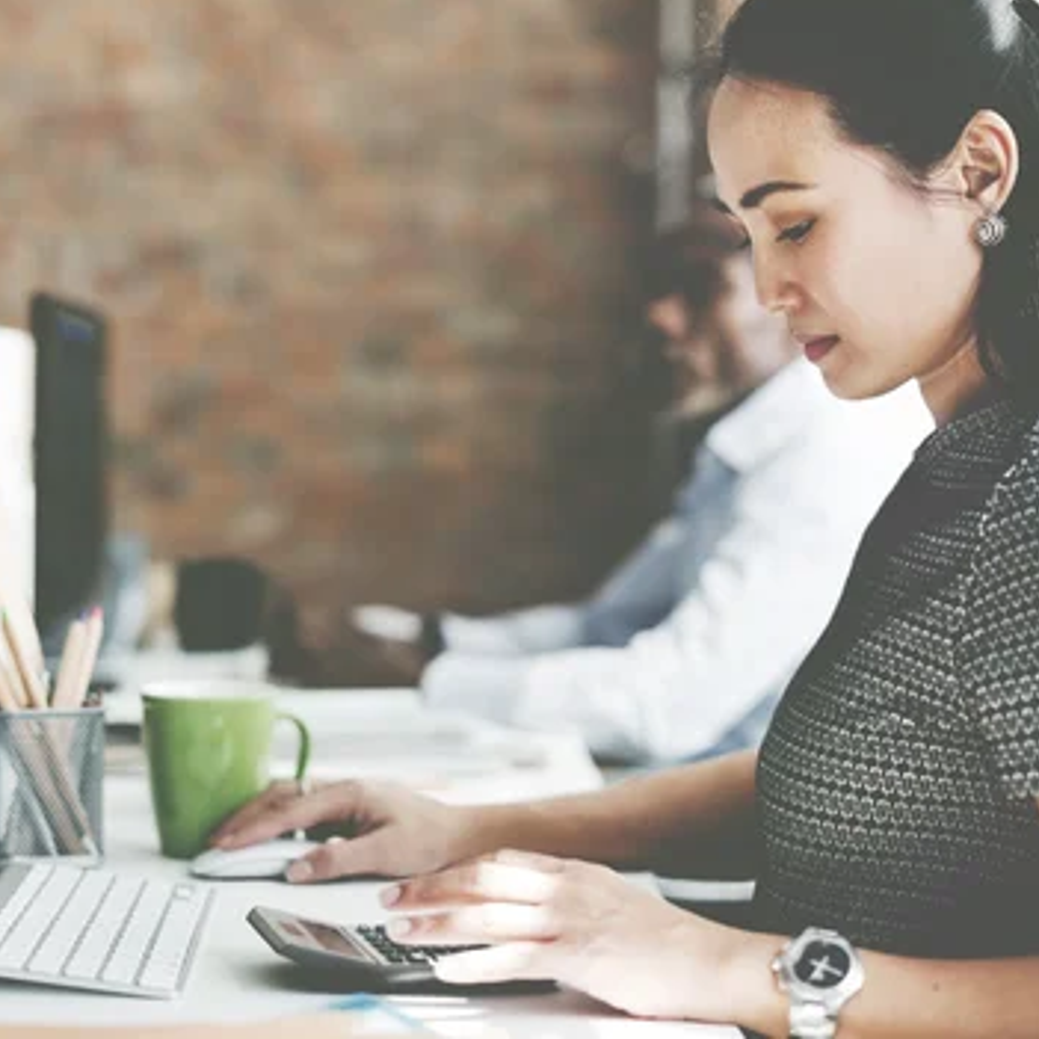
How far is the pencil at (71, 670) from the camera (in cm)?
117.0
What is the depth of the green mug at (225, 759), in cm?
123.2
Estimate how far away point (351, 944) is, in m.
0.94
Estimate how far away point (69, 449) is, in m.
1.68
